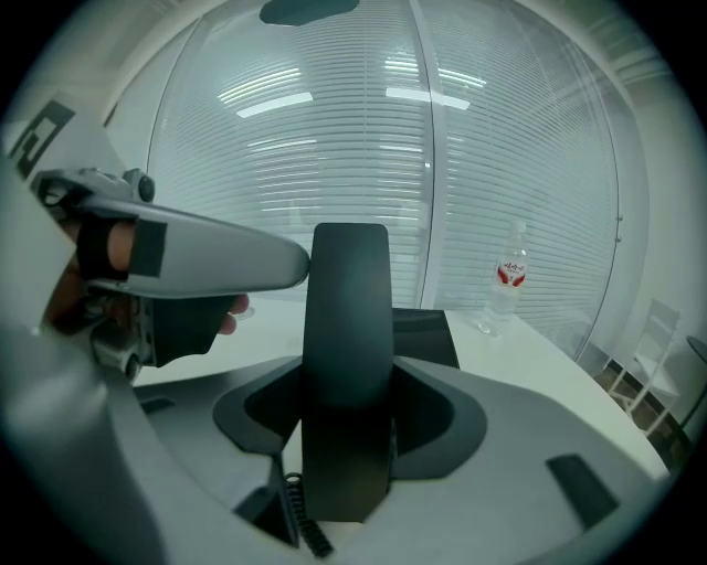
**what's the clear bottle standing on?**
the white table

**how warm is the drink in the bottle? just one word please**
unknown

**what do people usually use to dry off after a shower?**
a towel

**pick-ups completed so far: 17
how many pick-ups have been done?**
17 pick-ups have been done so far.

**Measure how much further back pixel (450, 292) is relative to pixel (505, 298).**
135 millimeters

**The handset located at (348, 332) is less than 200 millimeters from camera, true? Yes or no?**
yes

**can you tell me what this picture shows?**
a fisheye view of a gripper around a long black object over a white table, with a bottle, a hand holding a grey device, and glass panels with blinds behind.

